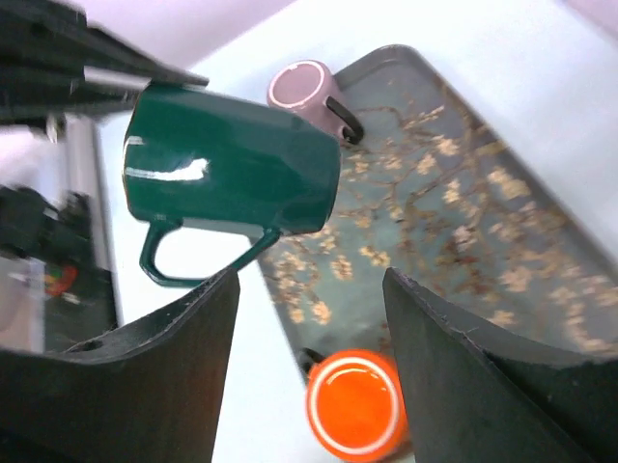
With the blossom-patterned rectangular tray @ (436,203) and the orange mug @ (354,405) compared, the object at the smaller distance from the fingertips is the orange mug.
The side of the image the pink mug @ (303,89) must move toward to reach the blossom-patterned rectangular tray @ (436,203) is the right.
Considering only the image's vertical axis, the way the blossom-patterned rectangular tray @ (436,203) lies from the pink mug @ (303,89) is down.
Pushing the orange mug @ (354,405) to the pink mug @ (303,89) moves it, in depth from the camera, farther
